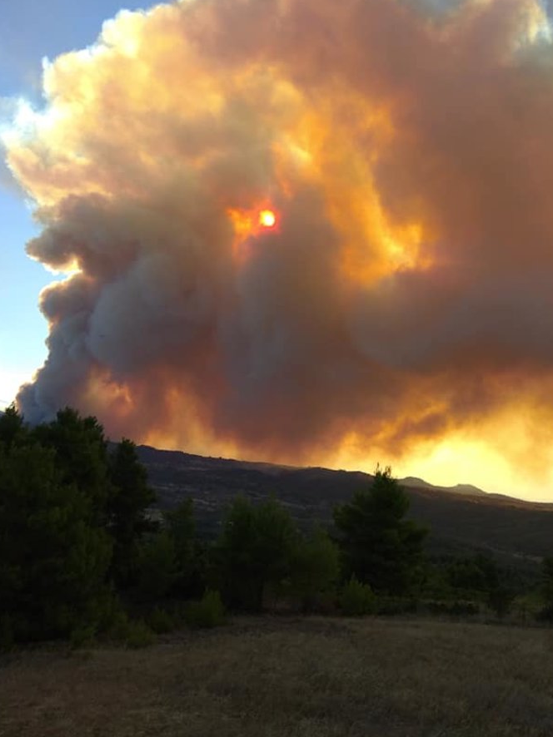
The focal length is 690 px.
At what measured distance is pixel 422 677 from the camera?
655 inches

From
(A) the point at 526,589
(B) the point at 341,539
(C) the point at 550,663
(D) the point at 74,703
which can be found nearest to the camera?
(D) the point at 74,703

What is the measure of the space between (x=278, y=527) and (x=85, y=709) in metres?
20.1

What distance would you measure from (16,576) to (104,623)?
4.11m

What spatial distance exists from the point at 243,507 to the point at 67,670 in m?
17.0

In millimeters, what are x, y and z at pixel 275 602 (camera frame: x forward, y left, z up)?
(34850, 45, -11624)

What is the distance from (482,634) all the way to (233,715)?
1720 cm

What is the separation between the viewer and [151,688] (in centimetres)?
1469

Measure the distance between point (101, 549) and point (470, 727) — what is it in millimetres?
13952

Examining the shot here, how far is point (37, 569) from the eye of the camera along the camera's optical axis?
821 inches

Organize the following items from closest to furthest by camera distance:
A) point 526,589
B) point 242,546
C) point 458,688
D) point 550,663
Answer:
point 458,688
point 550,663
point 242,546
point 526,589

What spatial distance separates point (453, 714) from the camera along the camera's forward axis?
13.3m

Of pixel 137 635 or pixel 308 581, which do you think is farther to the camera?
pixel 308 581

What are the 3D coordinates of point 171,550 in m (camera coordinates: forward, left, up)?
(32.42, 4.79, -8.38)

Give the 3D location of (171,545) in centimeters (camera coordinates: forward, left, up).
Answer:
(3237, 482, -814)

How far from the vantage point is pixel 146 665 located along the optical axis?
17.5 metres

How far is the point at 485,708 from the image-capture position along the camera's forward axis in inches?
553

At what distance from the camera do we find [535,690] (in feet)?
53.1

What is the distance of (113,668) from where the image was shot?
55.9 feet

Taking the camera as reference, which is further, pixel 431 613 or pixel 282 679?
pixel 431 613

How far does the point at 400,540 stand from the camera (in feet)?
129

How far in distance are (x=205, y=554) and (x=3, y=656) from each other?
56.1ft

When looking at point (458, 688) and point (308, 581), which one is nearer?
point (458, 688)
